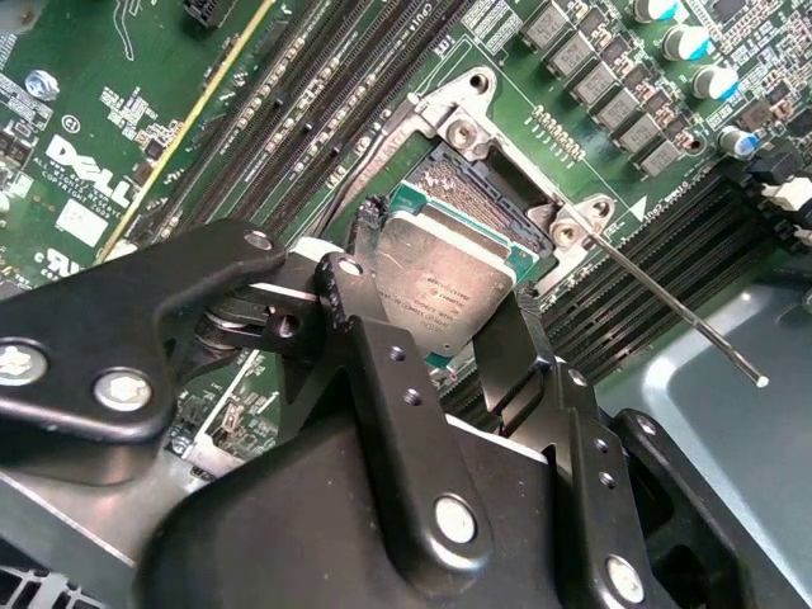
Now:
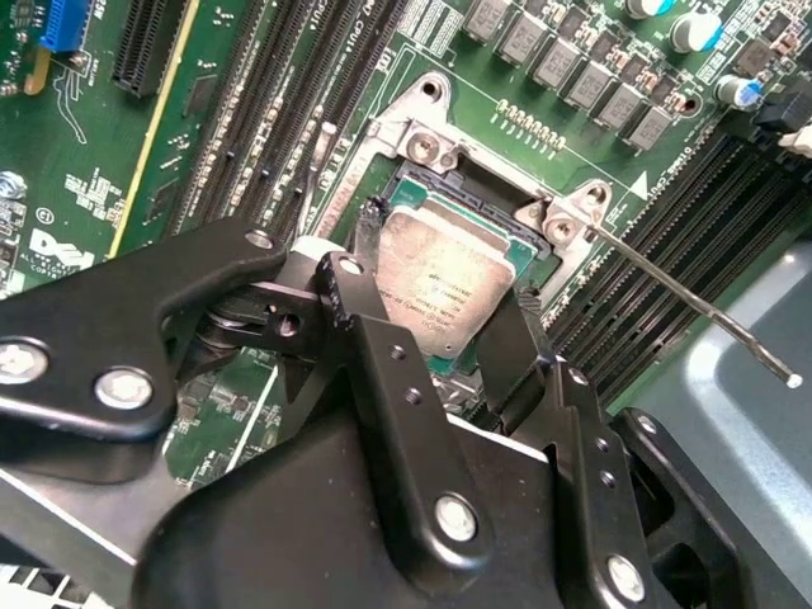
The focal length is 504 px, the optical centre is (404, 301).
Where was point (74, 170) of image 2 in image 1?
[113, 84]
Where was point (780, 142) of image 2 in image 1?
[764, 192]
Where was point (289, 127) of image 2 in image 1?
[342, 88]
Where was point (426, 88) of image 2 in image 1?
[474, 80]
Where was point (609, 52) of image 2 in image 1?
[639, 83]
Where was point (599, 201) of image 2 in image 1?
[601, 214]
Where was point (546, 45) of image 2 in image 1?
[588, 64]
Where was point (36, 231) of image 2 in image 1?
[57, 137]
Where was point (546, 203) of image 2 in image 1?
[557, 207]
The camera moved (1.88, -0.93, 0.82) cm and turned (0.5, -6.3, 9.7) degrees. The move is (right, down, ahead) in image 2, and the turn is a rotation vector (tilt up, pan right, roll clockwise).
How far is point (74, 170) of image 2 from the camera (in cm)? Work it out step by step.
In image 1: (113, 84)
Lens distortion: small
Without the rotation = (113, 84) rotated by (-0.5, 6.3, -9.7) degrees = (154, 146)
Disparity in x = 154 - 74 = 80 px
Pixels from centre = 154 - 404 = -250 px
Depth = (focal length * move right - pixels from centre * move ahead) / disparity = (504 * 1.88 - (-250) * 0.82) / 80 = (947.52 - (-205)) / 80 = 1152.52 / 80 = 14.4 cm
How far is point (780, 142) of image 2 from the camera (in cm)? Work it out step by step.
In image 1: (764, 192)
Lens distortion: small
Without the rotation = (764, 192) rotated by (-0.5, 6.3, -9.7) degrees = (828, 118)
Disparity in x = 828 - 780 = 48 px
Pixels from centre = 828 - 404 = 424 px
Depth = (focal length * move right - pixels from centre * move ahead) / disparity = (504 * 1.88 - 424 * 0.82) / 48 = (947.52 - 347.68) / 48 = 599.84 / 48 = 12.5 cm
